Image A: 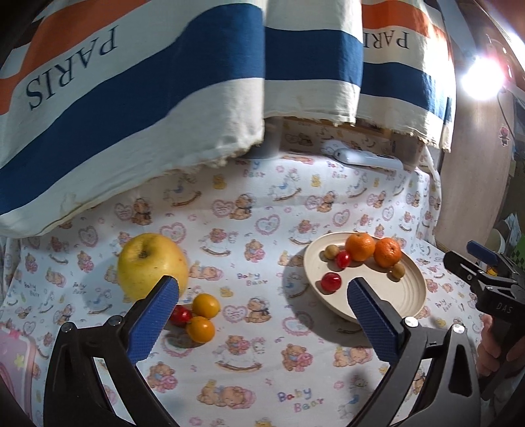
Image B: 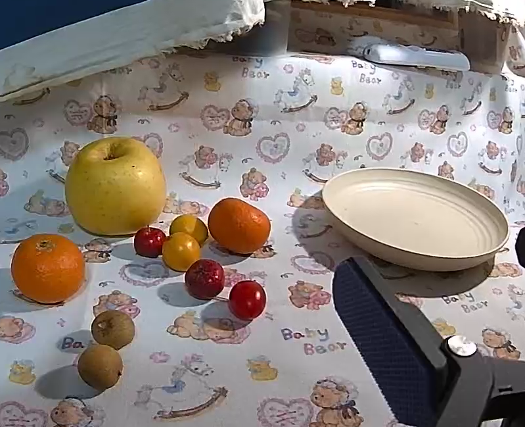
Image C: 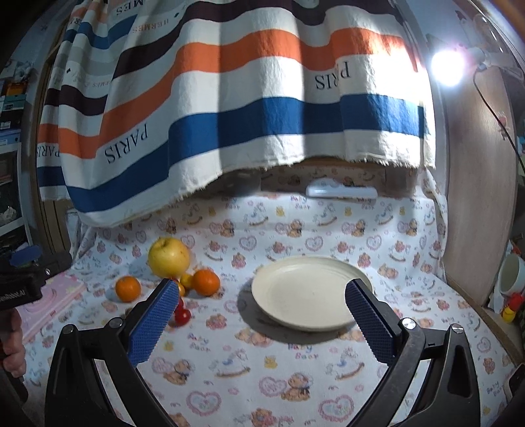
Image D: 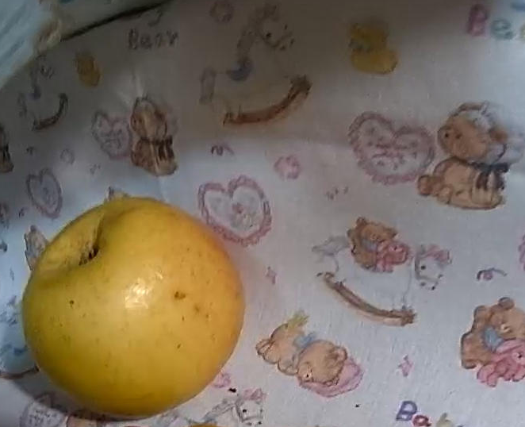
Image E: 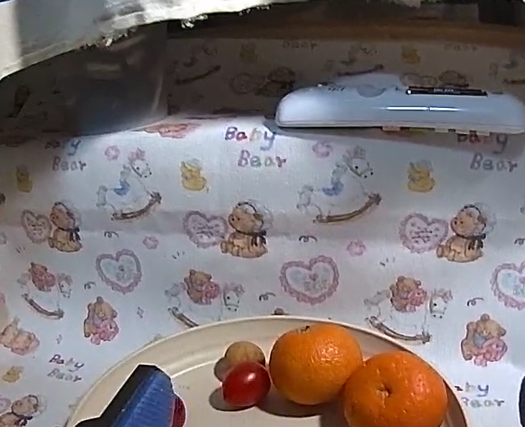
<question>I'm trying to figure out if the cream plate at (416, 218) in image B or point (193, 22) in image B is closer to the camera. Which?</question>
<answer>Point (193, 22) in image B</answer>
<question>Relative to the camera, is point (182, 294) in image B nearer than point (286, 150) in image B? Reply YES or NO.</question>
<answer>YES</answer>
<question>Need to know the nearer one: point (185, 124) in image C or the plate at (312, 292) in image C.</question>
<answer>Point (185, 124) in image C</answer>
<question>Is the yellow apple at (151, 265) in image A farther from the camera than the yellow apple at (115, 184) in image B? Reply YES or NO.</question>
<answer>NO</answer>
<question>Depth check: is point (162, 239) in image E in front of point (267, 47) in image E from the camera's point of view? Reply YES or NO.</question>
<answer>YES</answer>
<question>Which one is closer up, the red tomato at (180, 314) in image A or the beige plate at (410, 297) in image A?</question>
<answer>The red tomato</answer>
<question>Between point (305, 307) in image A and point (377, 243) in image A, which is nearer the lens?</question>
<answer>Point (305, 307) in image A</answer>
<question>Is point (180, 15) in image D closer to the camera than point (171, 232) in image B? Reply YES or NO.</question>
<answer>YES</answer>
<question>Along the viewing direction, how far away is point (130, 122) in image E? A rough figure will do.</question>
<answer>31 centimetres</answer>
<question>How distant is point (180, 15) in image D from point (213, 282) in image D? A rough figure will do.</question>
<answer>10 centimetres</answer>
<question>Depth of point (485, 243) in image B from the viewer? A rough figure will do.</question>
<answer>35 centimetres</answer>
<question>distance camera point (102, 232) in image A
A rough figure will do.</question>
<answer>21 centimetres</answer>
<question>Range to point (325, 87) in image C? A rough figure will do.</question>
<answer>33 centimetres</answer>
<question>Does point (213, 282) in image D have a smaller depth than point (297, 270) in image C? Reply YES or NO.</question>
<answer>YES</answer>
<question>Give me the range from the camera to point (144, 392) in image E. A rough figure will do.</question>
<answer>9 centimetres</answer>
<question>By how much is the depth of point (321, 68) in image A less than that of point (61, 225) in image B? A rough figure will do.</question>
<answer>17 centimetres</answer>
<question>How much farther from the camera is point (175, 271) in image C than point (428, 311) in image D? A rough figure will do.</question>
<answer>17 centimetres</answer>
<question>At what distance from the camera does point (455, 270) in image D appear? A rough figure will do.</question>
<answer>17 centimetres</answer>
